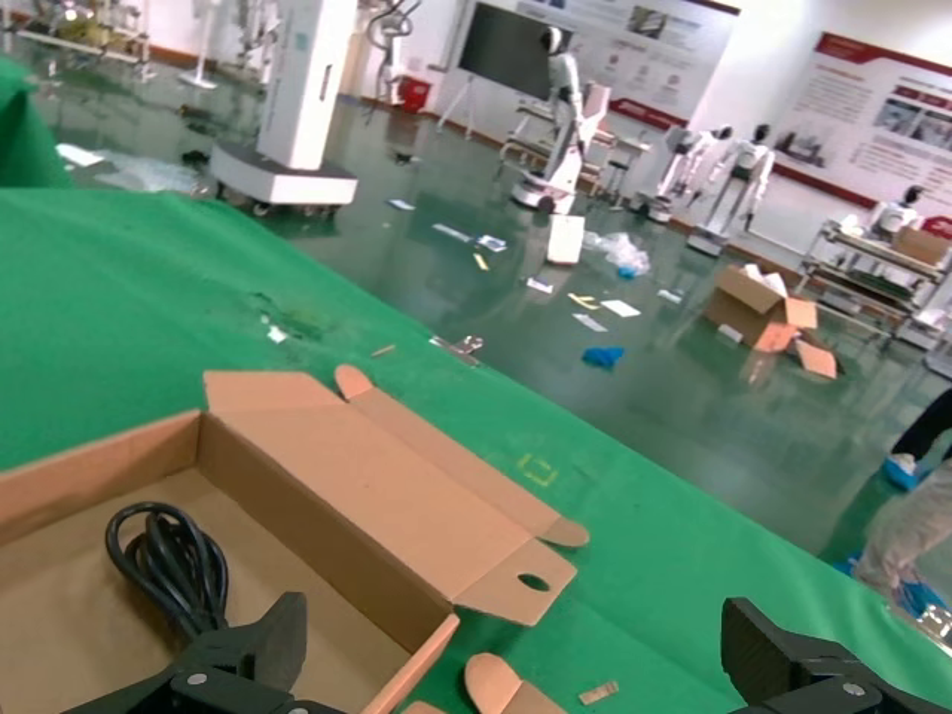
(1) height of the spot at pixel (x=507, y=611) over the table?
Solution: About 0.047m
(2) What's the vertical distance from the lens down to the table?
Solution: About 0.327m
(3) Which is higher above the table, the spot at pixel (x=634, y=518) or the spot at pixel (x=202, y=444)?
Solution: The spot at pixel (x=202, y=444)
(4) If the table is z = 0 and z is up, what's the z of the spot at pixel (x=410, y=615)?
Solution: About 0.023m
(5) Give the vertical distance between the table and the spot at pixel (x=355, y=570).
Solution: About 0.020m
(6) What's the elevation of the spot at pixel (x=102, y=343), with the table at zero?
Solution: About 0.000m
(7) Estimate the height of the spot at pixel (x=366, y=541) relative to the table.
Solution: About 0.045m
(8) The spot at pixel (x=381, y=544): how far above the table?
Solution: About 0.048m
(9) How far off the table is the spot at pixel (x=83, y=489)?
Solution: About 0.017m
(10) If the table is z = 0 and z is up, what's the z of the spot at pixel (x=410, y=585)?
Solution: About 0.041m
